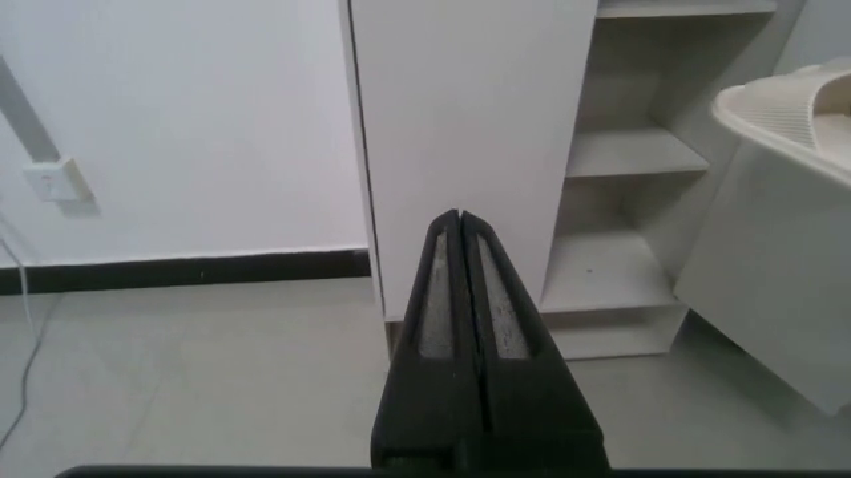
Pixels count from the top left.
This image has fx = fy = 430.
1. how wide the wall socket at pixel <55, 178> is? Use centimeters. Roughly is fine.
Just about 8cm.
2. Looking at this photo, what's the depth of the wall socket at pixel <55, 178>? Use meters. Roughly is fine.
I'd estimate 0.68m.
